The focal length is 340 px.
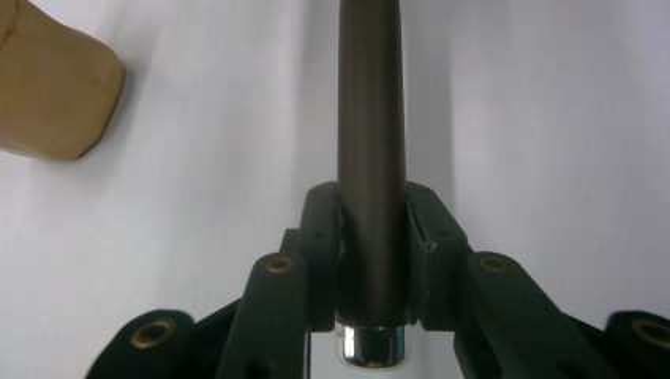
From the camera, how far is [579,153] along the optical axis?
0.130m

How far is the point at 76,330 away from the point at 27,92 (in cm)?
11.8

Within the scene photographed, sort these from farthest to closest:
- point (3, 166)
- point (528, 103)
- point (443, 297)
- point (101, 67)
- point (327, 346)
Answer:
point (3, 166)
point (101, 67)
point (528, 103)
point (327, 346)
point (443, 297)

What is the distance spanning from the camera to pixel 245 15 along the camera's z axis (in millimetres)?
207

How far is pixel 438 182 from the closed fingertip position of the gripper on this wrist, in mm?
44

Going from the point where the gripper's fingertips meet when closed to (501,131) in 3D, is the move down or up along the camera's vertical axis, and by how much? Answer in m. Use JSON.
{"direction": "up", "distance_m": 0.031}

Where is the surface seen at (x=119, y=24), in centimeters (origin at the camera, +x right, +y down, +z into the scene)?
(-15.3, -11.7, 24.0)

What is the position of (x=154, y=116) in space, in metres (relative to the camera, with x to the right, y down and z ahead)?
(-0.106, -0.043, 0.199)

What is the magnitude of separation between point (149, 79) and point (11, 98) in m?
0.067

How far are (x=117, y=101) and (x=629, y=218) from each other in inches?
10.39

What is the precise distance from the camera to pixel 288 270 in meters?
0.066

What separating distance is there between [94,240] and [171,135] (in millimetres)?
69

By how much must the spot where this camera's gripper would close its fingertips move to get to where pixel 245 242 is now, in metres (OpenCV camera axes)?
(-0.050, 0.016, 0.042)

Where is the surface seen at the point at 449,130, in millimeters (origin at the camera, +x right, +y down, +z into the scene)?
(49, -26, 147)

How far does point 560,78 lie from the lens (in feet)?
0.465

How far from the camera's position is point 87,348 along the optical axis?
0.522 ft

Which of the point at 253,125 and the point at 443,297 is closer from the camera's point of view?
the point at 443,297

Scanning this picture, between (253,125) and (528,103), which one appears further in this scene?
(253,125)

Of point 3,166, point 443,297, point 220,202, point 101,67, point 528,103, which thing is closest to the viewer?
point 443,297

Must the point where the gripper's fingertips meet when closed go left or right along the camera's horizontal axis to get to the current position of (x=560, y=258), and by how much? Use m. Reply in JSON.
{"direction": "right", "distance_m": 0.069}

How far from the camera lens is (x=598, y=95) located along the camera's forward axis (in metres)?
0.135

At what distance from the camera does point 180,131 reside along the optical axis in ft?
0.620

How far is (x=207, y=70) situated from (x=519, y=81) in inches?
6.47

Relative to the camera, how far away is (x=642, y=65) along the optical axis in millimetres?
134

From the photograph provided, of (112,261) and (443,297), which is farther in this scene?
(112,261)

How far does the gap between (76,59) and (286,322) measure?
207 mm

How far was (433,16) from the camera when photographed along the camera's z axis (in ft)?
0.557
